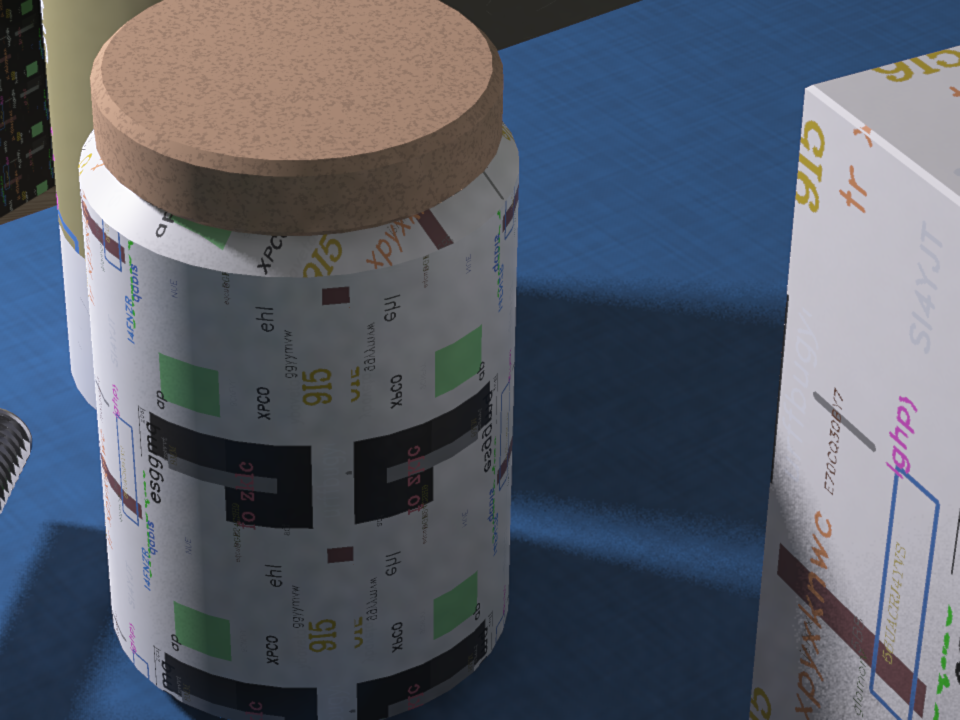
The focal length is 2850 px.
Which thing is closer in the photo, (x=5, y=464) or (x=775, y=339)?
(x=5, y=464)

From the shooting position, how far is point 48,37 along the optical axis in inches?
23.43

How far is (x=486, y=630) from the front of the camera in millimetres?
556

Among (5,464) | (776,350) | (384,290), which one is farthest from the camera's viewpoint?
(776,350)

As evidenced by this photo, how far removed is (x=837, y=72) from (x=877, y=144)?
355 millimetres

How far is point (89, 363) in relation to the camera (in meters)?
0.632

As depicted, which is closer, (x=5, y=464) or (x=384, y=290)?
(x=384, y=290)

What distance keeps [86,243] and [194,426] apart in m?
0.039

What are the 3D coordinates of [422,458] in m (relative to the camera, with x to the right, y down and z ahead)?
(-0.010, 0.018, 0.515)

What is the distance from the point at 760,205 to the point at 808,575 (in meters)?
0.251

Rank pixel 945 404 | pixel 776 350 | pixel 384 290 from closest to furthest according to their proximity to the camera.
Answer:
pixel 945 404 < pixel 384 290 < pixel 776 350

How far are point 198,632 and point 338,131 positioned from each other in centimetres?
10.7

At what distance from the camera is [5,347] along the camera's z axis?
2.159 ft

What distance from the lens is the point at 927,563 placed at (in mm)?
442

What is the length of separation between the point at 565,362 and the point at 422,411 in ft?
0.493

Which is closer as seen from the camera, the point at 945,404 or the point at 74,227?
the point at 945,404

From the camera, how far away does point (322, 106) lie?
0.493 m

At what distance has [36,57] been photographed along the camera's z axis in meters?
2.310

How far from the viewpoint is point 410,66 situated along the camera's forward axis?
0.505 m

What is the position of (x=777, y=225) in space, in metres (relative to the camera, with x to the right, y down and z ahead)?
(0.074, -0.033, 0.707)

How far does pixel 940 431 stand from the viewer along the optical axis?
0.429 m

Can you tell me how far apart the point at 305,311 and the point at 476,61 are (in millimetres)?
57

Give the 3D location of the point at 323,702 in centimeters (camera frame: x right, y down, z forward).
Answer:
(-3.0, 6.5, 53.9)
